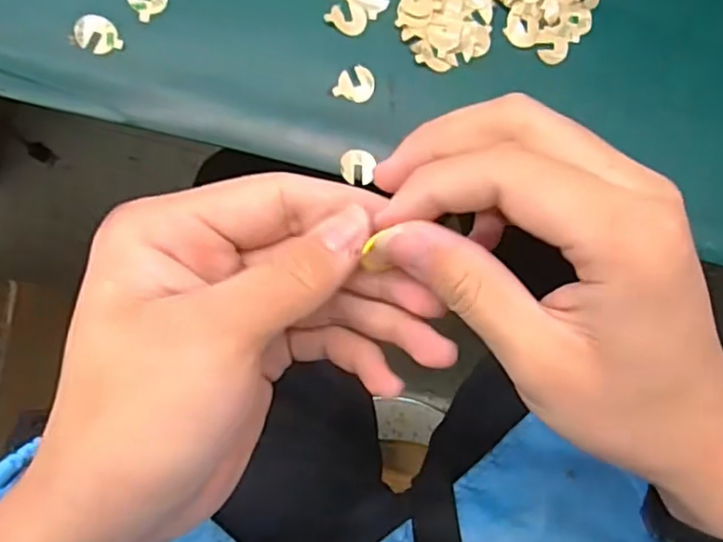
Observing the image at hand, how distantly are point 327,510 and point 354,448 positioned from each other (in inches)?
2.73

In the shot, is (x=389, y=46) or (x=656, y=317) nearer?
(x=656, y=317)

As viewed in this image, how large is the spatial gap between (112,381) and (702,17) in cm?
34.0

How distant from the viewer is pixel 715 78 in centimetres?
32.2

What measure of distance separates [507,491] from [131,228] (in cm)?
33.6

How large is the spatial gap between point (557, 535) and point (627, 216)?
0.346 metres

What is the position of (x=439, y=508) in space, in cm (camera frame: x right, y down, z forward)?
(5.7, 17.0, 43.4)

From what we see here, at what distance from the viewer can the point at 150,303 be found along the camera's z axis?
196mm

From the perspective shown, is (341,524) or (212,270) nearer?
(212,270)

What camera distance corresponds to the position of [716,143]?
320 millimetres

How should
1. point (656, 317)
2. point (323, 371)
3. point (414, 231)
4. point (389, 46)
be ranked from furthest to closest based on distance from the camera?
point (323, 371)
point (389, 46)
point (414, 231)
point (656, 317)

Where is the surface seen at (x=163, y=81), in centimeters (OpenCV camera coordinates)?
(-9.0, -9.0, 33.5)

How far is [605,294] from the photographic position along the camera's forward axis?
0.167 metres

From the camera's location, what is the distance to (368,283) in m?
0.224

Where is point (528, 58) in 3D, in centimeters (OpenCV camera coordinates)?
(9.0, -11.2, 32.7)

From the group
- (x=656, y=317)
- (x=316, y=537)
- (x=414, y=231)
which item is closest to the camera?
(x=656, y=317)

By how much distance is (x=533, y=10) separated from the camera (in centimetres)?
32.6

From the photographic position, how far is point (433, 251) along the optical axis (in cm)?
19.5

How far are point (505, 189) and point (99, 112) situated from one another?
0.231 meters

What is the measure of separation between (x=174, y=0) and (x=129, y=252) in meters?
0.186

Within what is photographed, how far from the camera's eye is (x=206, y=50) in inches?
13.21

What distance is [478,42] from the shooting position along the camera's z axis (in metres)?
0.326

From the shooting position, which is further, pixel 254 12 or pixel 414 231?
pixel 254 12
